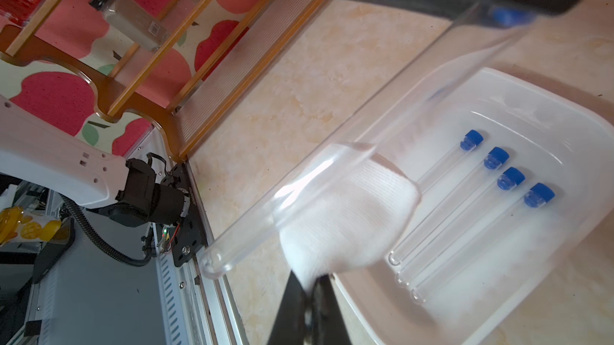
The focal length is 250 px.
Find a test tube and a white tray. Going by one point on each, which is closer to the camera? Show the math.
Test tube: pixel (497, 156), depth ≈ 25.9 cm
White tray: pixel (569, 151), depth ≈ 23.5 cm
Compare the depths: 23.5 < 25.9
Answer: white tray
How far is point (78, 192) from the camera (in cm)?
31.7
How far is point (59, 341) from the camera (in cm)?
52.3
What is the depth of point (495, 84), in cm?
24.9
